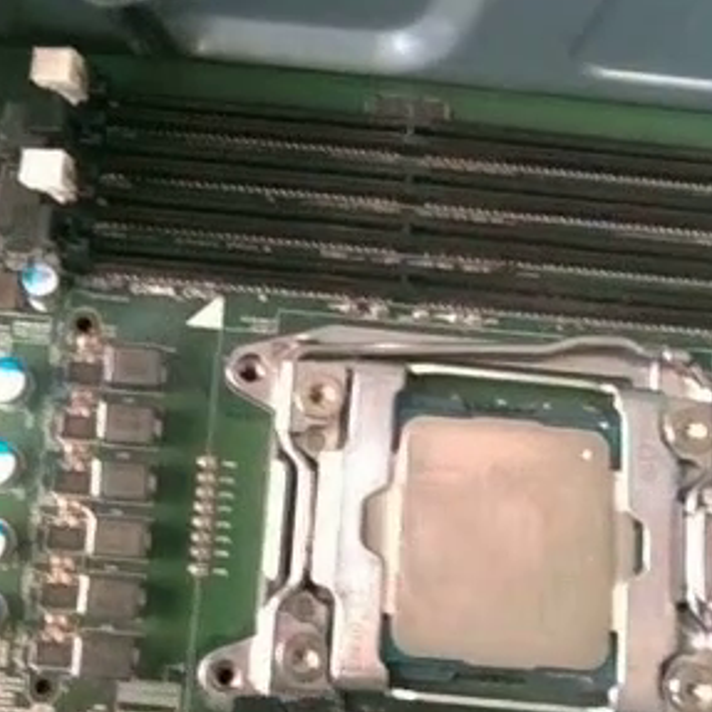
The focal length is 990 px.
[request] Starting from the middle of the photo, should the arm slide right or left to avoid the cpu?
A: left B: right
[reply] A
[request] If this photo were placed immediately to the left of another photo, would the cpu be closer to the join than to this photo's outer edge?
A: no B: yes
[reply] B
